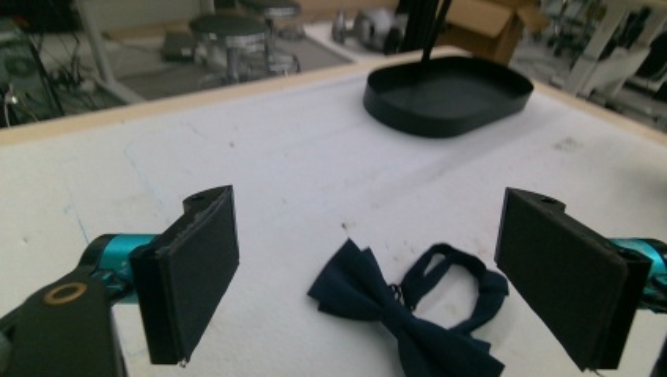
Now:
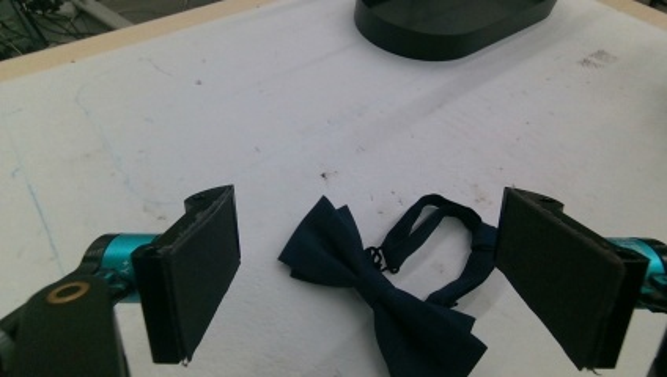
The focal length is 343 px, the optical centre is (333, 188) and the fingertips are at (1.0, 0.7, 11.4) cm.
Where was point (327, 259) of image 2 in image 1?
[353, 293]
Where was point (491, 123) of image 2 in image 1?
[485, 190]
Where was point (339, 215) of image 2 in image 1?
[364, 255]
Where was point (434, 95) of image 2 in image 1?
[435, 165]
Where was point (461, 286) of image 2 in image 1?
[474, 322]
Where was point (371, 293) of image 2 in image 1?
[396, 321]
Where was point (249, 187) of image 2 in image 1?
[278, 232]
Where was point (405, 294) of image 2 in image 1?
[426, 322]
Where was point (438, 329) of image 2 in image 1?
[458, 350]
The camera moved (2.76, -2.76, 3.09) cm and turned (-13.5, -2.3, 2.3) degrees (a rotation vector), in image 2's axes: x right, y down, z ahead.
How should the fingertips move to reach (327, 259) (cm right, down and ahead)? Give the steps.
Same point in image 1: (353, 293)
Lens distortion: small
Without the rotation = (353, 293) rotated by (13.5, 2.3, -2.3) degrees = (368, 208)
Parallax in y = 208 - 259 = -51 px
Pixels from centre = 208 - 188 = 20 px
Depth = (focal length * move down - pixels from centre * move ahead) / parallax = (343 * (-2.76) - 20 * 3.09) / (-51) = (-946.68 - 61.8) / (-51) = -1008.48 / (-51) = 19.8 cm
Right of the camera = (x - centre x) * depth / focal length = (327 - 333) * 19.8 / 343 = -0.3 cm
Down from the camera = (y - centre y) * depth / focal length = (259 - 188) * 19.8 / 343 = 4.1 cm
Offset = (right, down, depth) - fingertips = (-0.3, 4.1, 19.8) - (1.0, 0.7, 11.4) = (-1.3, 3.4, 8.4) cm
Between the fingers? no
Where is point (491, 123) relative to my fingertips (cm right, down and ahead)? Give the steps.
Same point in image 1: (485, 190)
Lens distortion: small
Without the rotation = (485, 190) rotated by (13.5, 2.3, -2.3) degrees = (505, 100)
Parallax in y = 100 - 123 = -23 px
Pixels from centre = 100 - 188 = -88 px
Depth = (focal length * move down - pixels from centre * move ahead) / parallax = (343 * (-2.76) - (-88) * 3.09) / (-23) = (-946.68 - (-271.92)) / (-23) = -674.76 / (-23) = 29.3 cm
Right of the camera = (x - centre x) * depth / focal length = (491 - 333) * 29.3 / 343 = 13.5 cm
Down from the camera = (y - centre y) * depth / focal length = (123 - 188) * 29.3 / 343 = -5.6 cm
Offset = (right, down, depth) - fingertips = (13.5, -5.6, 29.3) - (1.0, 0.7, 11.4) = (12.5, -6.3, 17.9) cm
Between the fingers? no
